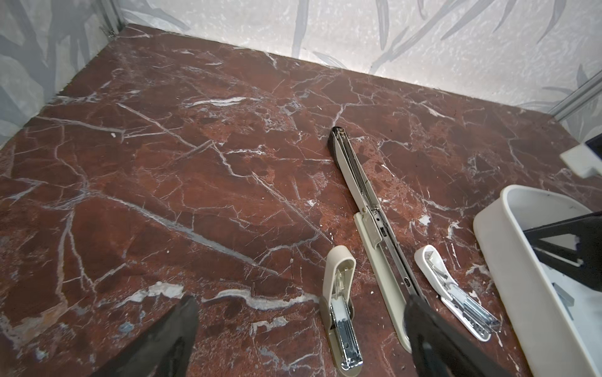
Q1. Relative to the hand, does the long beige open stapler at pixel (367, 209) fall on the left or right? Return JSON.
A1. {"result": "right"}

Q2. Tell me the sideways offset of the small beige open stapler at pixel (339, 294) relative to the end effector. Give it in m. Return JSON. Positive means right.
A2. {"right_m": 0.040}

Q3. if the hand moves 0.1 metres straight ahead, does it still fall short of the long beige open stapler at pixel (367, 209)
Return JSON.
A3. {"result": true}

